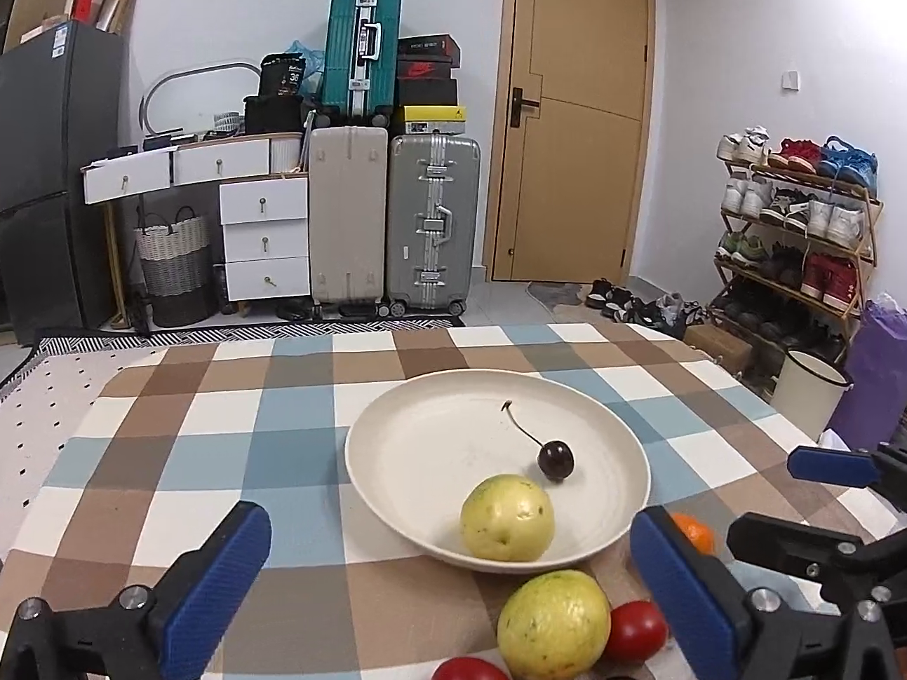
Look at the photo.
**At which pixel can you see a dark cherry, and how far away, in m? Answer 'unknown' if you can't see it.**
[555, 459], 0.263 meters

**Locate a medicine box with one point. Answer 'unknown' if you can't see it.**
unknown

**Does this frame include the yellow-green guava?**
yep

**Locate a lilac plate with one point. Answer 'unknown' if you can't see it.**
unknown

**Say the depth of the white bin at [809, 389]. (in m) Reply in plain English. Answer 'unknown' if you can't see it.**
0.900 meters from the camera.

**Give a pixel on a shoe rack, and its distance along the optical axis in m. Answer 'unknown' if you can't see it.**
[799, 221], 1.010 meters

